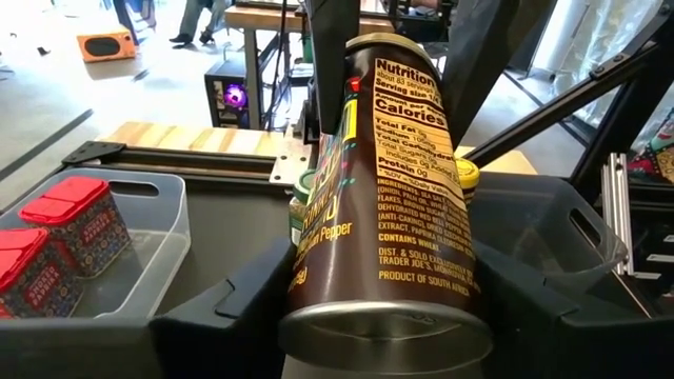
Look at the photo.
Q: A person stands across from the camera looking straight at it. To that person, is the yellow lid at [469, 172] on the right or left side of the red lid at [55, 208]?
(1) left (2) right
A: (1)
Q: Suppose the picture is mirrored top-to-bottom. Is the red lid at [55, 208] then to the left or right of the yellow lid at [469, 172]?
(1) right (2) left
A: (2)
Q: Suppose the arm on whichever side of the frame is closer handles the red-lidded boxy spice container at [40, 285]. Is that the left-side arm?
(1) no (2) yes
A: (2)
